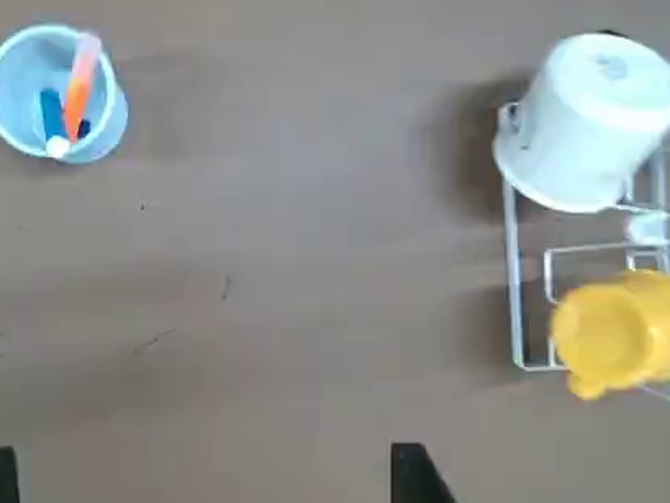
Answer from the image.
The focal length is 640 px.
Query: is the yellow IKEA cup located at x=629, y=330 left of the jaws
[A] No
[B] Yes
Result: A
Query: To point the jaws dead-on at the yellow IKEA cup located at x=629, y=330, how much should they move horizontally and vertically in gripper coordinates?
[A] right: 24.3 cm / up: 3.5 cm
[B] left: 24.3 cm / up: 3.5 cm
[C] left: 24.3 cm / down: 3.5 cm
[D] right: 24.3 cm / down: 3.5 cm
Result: D
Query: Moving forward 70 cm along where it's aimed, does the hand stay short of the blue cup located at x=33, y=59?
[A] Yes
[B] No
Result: B
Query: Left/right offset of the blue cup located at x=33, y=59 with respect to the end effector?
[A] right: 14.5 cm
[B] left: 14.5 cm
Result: B
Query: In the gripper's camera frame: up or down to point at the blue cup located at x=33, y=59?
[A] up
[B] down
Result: A
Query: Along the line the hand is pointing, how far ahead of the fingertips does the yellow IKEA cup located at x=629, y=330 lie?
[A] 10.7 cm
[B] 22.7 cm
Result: B
